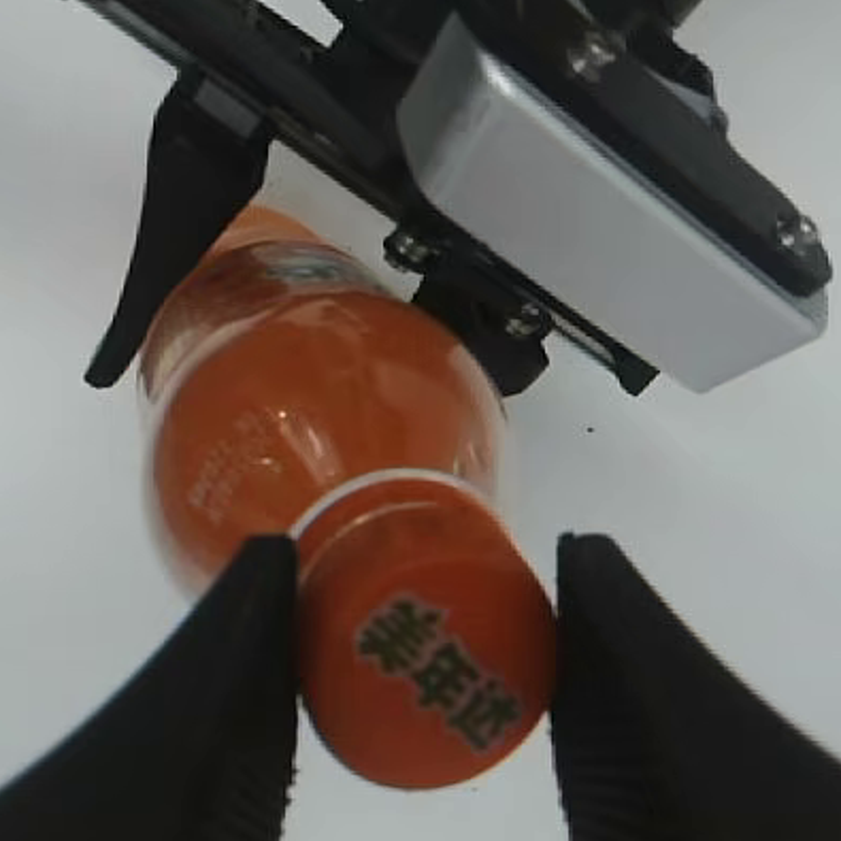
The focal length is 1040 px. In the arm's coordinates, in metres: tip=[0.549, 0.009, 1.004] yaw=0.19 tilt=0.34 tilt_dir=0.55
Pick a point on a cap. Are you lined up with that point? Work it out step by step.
Cap: at (426, 654)
Going straight down, the gripper lands at: (431, 620)
Offset right in the picture ≈ -0.004 m
Offset up in the picture ≈ 0.002 m
Picture right, in the arm's axes = (cos(yaw), sin(yaw)) = (cos(0.19), sin(0.19)) = (0.982, 0.189)
Picture up, in the arm's axes = (-sin(yaw), cos(yaw)) = (-0.189, 0.982)
Move = offset right × picture right + offset up × picture up = -0.004 × (0.982, 0.189) + 0.002 × (-0.189, 0.982) = (-0.004, 0.001) m
Goal = tip + move = (0.549, 0.009) + (-0.004, 0.001) = (0.545, 0.010) m
Distance to move = √((-0.004)² + 0.001²) = 0.004 m
Lined up (within 0.02 m)? 0.004 < 0.02, so yes
